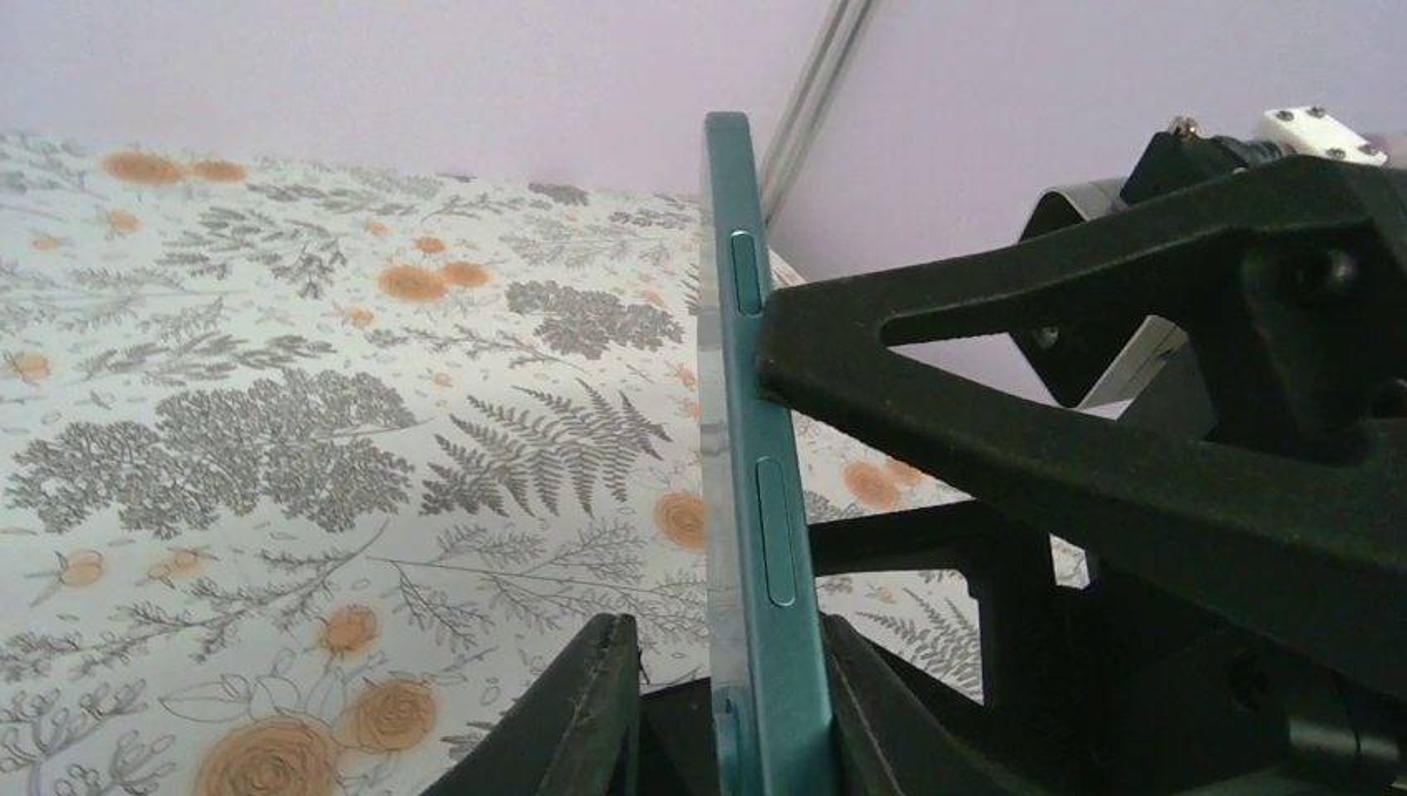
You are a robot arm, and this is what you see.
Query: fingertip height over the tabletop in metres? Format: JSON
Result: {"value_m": 0.191}
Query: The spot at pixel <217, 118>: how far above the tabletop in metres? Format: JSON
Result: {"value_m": 0.024}
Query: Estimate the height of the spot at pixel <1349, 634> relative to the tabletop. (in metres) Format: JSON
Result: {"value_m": 0.236}
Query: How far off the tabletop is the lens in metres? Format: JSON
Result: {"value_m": 0.269}
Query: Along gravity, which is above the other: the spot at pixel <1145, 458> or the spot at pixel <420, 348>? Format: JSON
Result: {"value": "spot at pixel <1145, 458>"}
